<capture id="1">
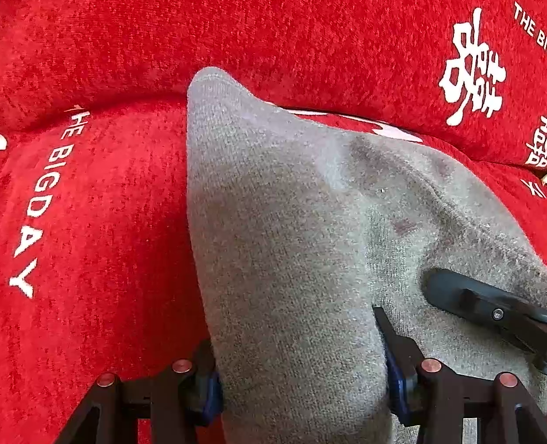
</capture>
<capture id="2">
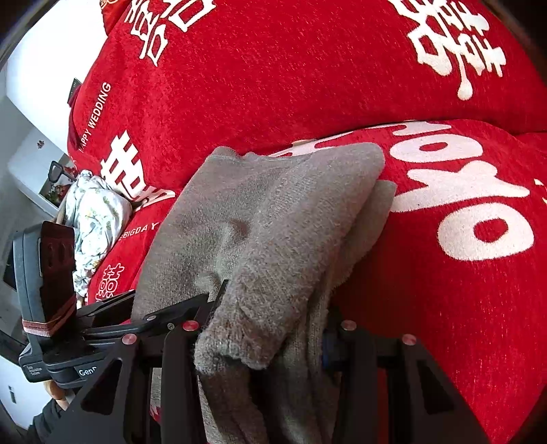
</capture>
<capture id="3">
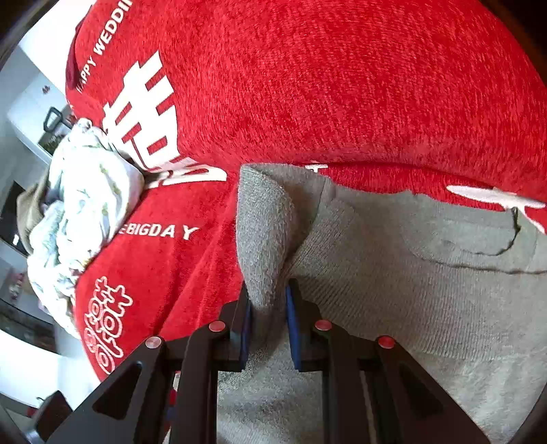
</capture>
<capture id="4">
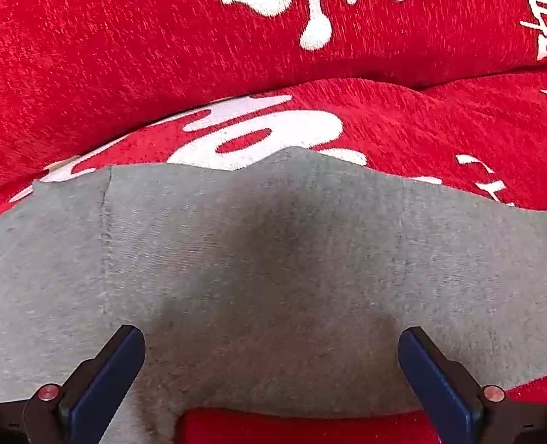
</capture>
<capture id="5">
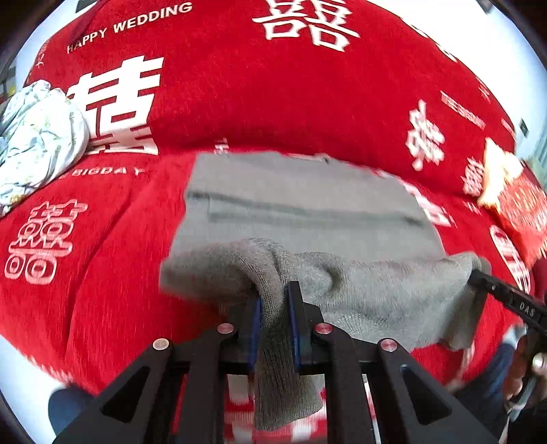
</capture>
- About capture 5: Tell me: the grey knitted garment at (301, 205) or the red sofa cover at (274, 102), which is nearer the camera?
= grey knitted garment
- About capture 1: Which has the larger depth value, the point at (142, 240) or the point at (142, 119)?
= point at (142, 119)
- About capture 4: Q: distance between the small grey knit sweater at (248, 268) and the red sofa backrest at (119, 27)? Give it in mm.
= 206
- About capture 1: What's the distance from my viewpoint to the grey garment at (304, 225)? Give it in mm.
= 102
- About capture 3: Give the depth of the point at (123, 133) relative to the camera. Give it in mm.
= 347
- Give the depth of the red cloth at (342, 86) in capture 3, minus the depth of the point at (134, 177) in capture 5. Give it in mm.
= -230
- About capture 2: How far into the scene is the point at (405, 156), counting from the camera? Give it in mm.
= 204
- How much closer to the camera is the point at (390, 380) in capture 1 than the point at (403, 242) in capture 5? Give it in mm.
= 210
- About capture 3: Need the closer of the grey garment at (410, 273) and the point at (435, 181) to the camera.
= grey garment at (410, 273)
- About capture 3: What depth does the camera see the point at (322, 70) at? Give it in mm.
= 119
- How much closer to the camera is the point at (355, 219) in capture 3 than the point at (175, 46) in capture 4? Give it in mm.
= 55
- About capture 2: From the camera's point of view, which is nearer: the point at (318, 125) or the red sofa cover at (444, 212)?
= red sofa cover at (444, 212)
